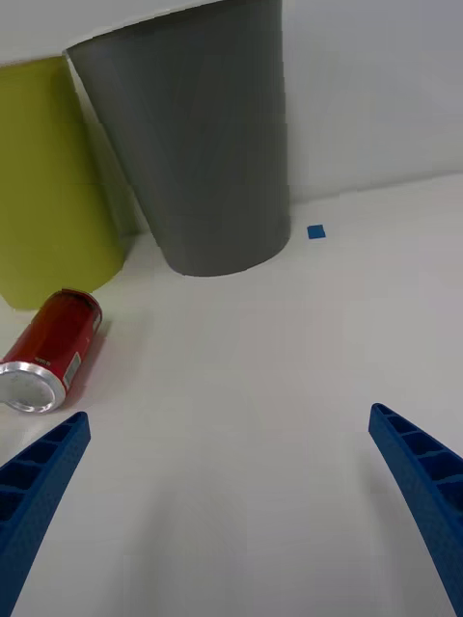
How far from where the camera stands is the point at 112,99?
1.025ft

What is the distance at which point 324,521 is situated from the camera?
0.609ft

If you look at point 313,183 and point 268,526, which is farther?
point 313,183

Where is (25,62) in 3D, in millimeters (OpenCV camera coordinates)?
(-178, -215, 326)

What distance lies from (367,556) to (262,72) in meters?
0.345

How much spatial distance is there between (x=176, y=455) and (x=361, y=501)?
11.0 cm

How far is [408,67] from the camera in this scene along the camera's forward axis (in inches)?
17.14

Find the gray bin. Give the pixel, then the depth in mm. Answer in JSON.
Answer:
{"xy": [203, 146], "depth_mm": 325}

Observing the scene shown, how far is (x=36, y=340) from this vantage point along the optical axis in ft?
0.934

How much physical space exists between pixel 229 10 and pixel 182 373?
272 millimetres

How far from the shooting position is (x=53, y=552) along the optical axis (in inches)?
7.89

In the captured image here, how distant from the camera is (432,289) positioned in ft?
1.034

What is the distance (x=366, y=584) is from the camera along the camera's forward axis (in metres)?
0.161

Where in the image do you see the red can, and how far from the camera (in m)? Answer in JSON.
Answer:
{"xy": [49, 352], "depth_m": 0.280}

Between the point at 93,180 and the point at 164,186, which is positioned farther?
the point at 93,180

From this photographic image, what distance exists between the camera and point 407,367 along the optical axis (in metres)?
0.254

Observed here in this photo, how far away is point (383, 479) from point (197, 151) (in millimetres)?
284

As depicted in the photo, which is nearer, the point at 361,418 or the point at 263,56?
the point at 361,418

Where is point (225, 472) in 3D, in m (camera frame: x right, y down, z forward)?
(-0.003, 0.095, 0.218)
